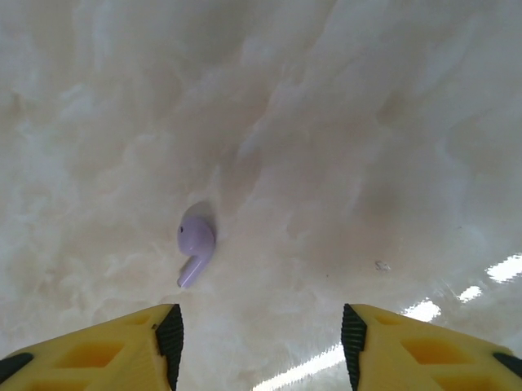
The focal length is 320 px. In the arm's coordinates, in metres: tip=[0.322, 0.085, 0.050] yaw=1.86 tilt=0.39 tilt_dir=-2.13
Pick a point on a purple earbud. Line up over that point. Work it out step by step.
Purple earbud: pixel (196, 239)
Spot straight below the gripper: (288, 269)
Gap right in the image ≈ -0.035 m
Gap up in the image ≈ 0.012 m
Image right, in the arm's axes = (cos(yaw), sin(yaw)) = (cos(1.86), sin(1.86)) = (-0.285, 0.958)
Image up, in the arm's axes = (-sin(yaw), cos(yaw)) = (-0.958, -0.285)
Move = gap right * image right + gap up * image up = -0.035 * (-0.285, 0.958) + 0.012 * (-0.958, -0.285) = (-0.002, -0.037) m
New position = tip + move = (0.322, 0.085) + (-0.002, -0.037) = (0.320, 0.048) m
Distance to move = sqrt((-0.002)^2 + (-0.037)^2) = 0.037 m
Lined up to begin with (within 0.02 m)? 0.037 >= 0.02, so no
